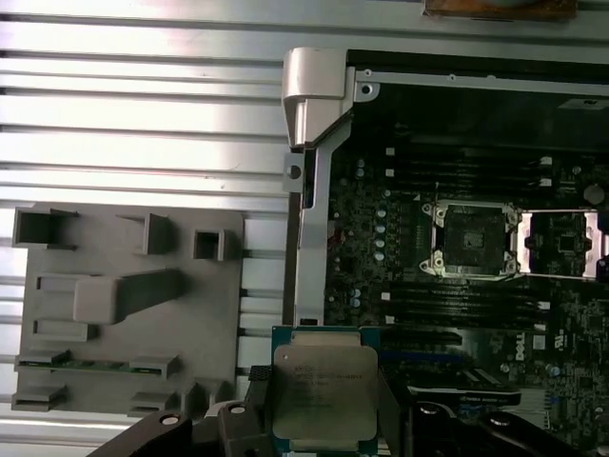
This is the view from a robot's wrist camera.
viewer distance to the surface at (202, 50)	0.398 metres
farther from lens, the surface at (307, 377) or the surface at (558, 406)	the surface at (558, 406)
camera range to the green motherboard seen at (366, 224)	0.364 metres
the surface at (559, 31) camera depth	0.397 metres
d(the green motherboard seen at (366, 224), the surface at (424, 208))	0.058 metres
